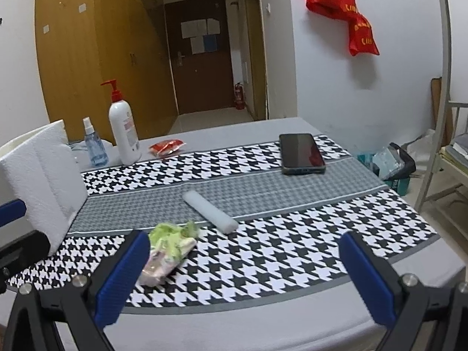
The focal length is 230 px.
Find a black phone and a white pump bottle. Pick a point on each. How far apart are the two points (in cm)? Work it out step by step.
Black phone: pixel (301, 154), depth ≈ 42.3 cm
White pump bottle: pixel (123, 132), depth ≈ 45.0 cm
Difference in the image plane ≈ 37.7 cm
Depth difference = 45.0 − 42.3 = 2.7 cm
Total distance = √(difference in the image plane² + depth difference²) = √(37.7² + 2.7²) = 37.8 cm
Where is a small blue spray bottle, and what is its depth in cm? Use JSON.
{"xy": [93, 145], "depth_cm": 48.0}
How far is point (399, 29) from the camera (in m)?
1.194
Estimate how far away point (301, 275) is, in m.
0.209
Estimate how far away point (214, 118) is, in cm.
352.0
